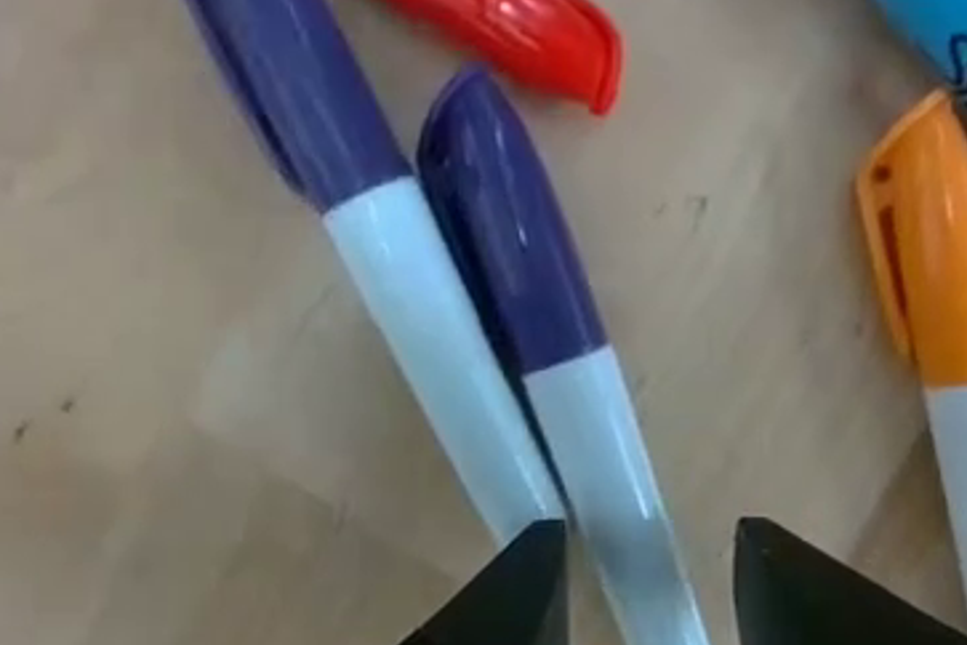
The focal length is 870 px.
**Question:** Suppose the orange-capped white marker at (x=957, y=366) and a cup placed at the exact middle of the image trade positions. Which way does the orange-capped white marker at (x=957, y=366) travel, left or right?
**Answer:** left

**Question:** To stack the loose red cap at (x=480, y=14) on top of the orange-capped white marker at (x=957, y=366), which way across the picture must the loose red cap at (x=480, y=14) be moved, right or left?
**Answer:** right

